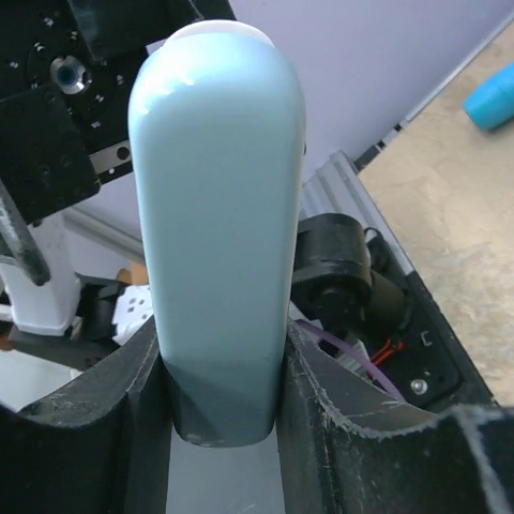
**Question:** will need to grip the pale teal oblong case at (215, 102), how wide is it
**Answer:** Around 2.7 centimeters across.

**Question:** What's the distance to the pale teal oblong case at (215, 102) from the camera position?
**Answer:** Approximately 6.7 centimeters.

